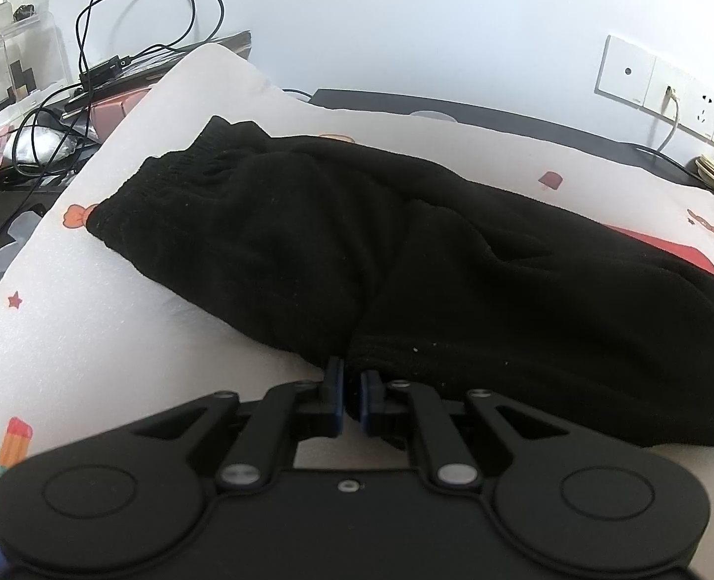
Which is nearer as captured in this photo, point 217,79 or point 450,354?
point 450,354

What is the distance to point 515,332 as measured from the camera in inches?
6.05

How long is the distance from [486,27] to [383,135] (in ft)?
0.759

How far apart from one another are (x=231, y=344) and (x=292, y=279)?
0.048m

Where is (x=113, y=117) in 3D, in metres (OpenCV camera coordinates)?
(-0.287, -0.202, 0.332)

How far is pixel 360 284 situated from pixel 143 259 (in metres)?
0.133

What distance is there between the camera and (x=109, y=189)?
24.7cm

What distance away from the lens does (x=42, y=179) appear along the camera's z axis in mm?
340

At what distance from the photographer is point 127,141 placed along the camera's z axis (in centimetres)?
26.5

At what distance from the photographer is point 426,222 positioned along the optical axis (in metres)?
0.186

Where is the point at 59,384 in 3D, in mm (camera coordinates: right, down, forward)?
(-170, 56, 156)

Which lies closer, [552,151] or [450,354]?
[450,354]

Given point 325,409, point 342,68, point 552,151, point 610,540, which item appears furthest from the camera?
point 342,68

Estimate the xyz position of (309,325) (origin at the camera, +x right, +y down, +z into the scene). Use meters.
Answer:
(-0.021, 0.016, 0.165)

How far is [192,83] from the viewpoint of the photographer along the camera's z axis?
1.009ft

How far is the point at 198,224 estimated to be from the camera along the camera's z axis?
0.632 ft

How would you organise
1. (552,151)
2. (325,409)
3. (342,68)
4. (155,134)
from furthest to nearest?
(342,68), (552,151), (155,134), (325,409)

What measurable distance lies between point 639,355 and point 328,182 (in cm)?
19.6

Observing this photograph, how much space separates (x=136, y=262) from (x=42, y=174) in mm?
305

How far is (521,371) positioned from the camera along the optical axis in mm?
138

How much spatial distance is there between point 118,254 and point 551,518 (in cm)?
27.1

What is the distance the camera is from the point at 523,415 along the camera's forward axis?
0.082 meters

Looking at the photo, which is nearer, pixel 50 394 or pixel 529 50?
pixel 50 394
